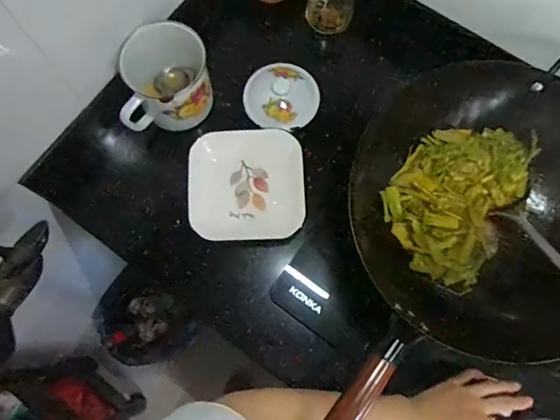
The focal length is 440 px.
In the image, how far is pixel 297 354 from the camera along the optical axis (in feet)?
2.12

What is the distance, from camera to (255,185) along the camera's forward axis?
0.70m

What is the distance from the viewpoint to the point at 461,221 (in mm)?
593

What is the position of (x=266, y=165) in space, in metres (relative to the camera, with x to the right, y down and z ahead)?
(-0.022, -0.071, 0.707)

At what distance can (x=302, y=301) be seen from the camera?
2.174 ft

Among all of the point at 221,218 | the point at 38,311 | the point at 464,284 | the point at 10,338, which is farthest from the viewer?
the point at 38,311

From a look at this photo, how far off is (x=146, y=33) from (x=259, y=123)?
218 millimetres

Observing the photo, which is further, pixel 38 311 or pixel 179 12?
pixel 38 311

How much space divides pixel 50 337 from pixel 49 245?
22.0 centimetres

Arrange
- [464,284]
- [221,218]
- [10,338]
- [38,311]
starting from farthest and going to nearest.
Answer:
[38,311] > [221,218] > [464,284] > [10,338]

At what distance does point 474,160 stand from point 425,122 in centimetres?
10.6

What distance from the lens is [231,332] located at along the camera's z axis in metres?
0.66

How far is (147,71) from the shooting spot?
71.0cm

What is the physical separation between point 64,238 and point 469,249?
0.68 m

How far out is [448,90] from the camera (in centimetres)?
64.9

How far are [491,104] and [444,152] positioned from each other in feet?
0.32

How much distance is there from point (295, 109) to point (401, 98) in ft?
0.53

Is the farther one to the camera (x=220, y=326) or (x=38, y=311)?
(x=38, y=311)

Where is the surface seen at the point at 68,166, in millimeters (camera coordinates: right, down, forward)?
(-335, -69, 695)

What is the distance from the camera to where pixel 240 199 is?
2.303ft

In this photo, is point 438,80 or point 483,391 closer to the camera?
point 483,391

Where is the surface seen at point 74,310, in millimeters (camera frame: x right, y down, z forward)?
(-425, 208, 900)

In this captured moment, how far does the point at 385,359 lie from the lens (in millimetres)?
476
